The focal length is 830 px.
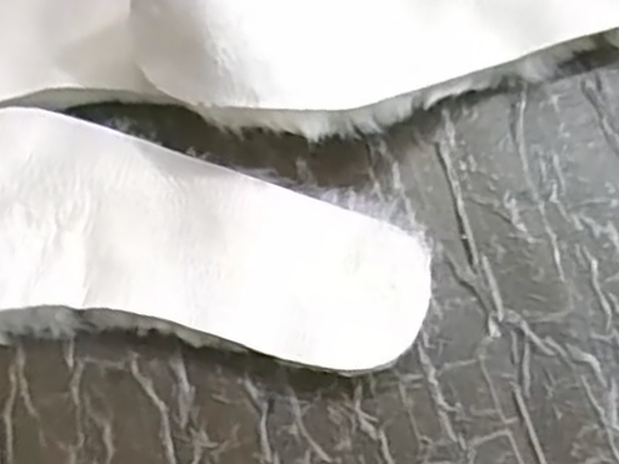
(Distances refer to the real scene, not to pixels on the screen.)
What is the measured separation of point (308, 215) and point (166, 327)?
2.81 inches

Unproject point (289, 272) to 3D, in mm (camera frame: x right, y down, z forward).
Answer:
(-8, 16, 332)

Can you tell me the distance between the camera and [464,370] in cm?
32.6

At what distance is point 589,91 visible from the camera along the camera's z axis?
358 millimetres

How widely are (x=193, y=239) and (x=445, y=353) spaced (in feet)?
0.366

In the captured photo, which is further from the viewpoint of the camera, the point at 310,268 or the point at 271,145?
the point at 271,145

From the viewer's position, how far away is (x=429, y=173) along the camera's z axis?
14.01 inches

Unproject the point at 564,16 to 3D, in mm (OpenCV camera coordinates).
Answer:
(111, -94, 351)

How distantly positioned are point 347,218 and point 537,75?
0.347ft

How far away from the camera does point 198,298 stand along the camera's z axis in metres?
0.334

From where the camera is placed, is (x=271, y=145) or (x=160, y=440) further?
(x=271, y=145)

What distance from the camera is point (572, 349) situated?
0.323m

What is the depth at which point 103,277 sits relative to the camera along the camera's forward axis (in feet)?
1.122

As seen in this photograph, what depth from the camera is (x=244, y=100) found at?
0.318m

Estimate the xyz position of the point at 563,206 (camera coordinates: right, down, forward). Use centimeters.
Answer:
(10.7, -1.0, 34.2)

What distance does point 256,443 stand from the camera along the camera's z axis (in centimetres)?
32.8

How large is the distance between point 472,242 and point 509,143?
0.048 meters

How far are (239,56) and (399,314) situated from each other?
0.384 ft

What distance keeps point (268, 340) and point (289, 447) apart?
42mm

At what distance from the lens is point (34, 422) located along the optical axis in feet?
1.126
